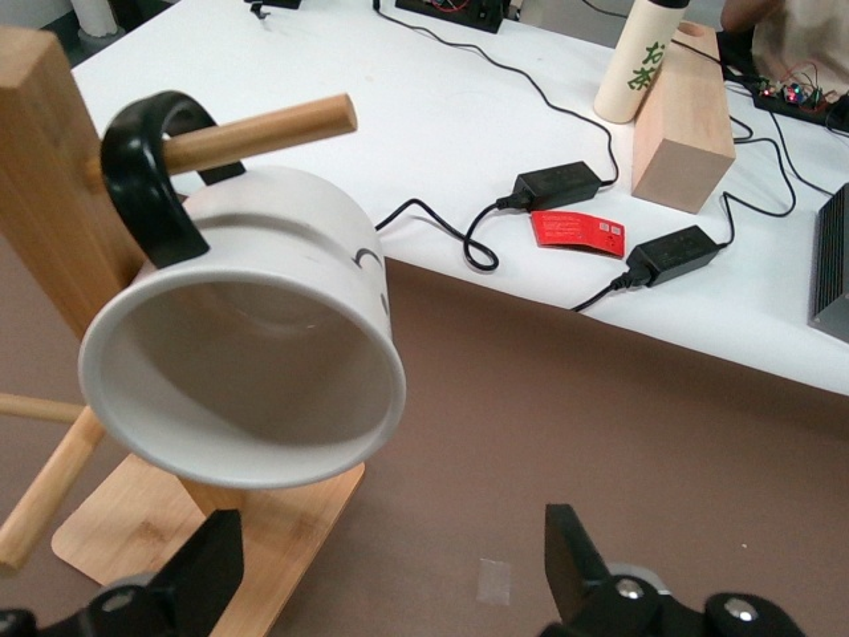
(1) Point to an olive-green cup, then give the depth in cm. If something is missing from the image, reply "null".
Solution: null
